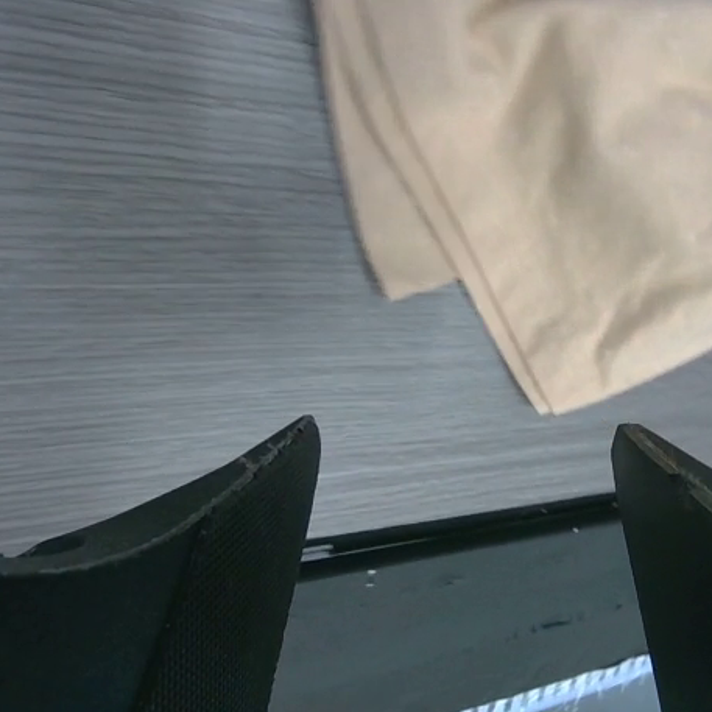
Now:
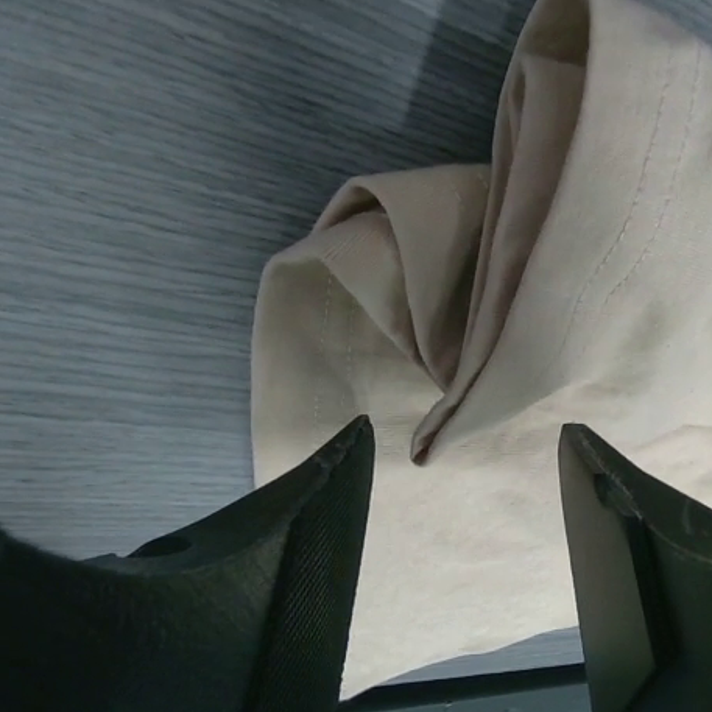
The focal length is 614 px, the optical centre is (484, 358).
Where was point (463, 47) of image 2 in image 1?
out of view
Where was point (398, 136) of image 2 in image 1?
out of view
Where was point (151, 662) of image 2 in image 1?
on the gripper
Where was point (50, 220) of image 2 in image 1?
out of view
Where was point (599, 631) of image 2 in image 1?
on the gripper
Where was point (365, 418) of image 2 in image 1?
on the gripper
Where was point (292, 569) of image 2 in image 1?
on the gripper
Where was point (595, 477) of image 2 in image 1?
on the gripper
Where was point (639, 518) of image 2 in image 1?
on the gripper
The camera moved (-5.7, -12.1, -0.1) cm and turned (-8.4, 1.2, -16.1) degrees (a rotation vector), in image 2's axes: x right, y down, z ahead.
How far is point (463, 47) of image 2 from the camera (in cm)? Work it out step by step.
Same point in image 1: out of view, so can't triangulate
Depth ≈ 11.2 cm
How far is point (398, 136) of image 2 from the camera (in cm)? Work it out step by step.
Same point in image 1: out of view, so can't triangulate
Depth ≈ 11.8 cm
